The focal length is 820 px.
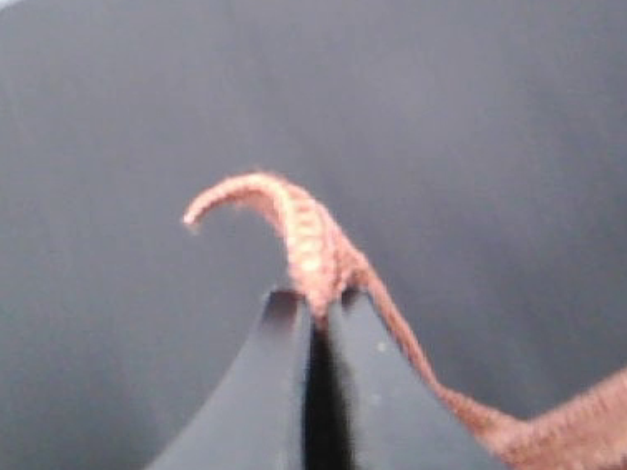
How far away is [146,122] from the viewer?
68.0cm

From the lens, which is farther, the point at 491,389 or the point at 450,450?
the point at 491,389

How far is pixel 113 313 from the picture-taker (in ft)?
1.880

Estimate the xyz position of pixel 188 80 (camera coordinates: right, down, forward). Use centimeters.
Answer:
(-10.9, -13.3, 69.7)

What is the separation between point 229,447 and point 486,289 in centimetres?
44.8

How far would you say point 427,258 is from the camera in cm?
53.6

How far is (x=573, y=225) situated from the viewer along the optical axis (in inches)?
20.56

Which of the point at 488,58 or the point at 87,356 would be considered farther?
the point at 488,58

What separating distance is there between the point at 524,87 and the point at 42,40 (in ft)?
1.549

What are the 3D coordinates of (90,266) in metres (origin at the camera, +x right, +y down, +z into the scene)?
(-0.162, 0.022, 0.603)

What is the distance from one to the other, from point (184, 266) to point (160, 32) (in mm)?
274

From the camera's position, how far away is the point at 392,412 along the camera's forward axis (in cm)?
8.6

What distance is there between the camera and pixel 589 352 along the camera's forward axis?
474 mm

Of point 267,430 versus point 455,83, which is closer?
point 267,430

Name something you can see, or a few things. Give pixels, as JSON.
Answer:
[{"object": "towel", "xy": [299, 230]}]

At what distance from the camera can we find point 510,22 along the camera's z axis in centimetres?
63.7

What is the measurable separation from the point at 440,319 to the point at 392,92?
0.201 meters

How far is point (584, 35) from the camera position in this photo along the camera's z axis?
1.998 ft
